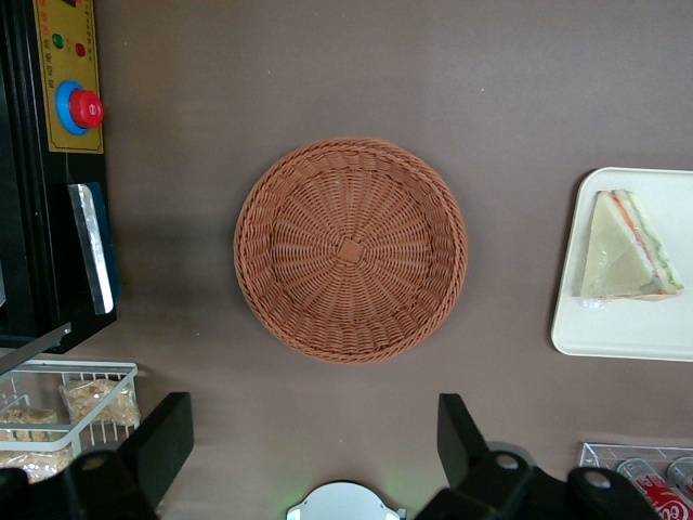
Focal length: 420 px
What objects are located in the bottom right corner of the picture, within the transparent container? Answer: Red drink cans
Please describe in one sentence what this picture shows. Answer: The picture shows a grey-brown surface viewed from above, with a round woven item in the middle, a wrapped sandwich on a pale tray, a black appliance, a white wire rack of packaged food and some red cans, with dark gripper parts along the lower edge.
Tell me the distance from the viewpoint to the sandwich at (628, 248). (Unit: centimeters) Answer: 54.8 centimetres.
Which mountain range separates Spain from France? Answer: The Pyrenees separate Spain from France.
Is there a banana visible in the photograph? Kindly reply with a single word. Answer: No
